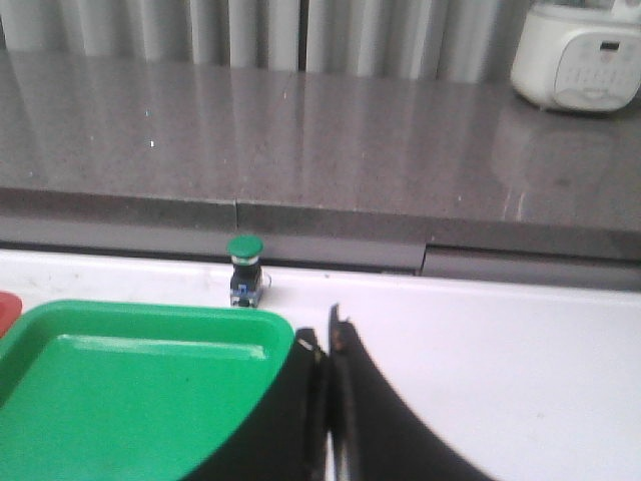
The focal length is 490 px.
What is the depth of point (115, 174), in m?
0.598
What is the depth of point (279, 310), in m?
0.545
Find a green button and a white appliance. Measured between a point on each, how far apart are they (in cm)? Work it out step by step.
Green button: pixel (243, 246), depth ≈ 51.9 cm
White appliance: pixel (577, 60), depth ≈ 83.7 cm
Difference across the image ≈ 59.6 cm
Depth difference = 83.7 - 51.9 = 31.8 cm
Straight-line distance = √(difference across the image² + depth difference²) = √(59.6² + 31.8²) = 67.6 cm
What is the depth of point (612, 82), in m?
0.851
